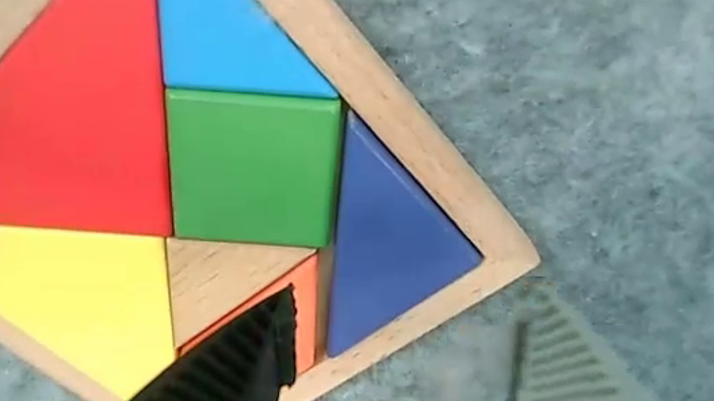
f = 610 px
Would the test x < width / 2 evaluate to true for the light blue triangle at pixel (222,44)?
yes
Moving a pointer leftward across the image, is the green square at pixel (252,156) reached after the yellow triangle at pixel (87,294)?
no
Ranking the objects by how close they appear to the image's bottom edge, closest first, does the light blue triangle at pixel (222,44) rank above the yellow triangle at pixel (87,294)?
no
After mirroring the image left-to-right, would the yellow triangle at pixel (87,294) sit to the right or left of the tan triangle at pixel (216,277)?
right
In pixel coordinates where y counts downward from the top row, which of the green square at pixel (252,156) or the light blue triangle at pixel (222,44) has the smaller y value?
the light blue triangle
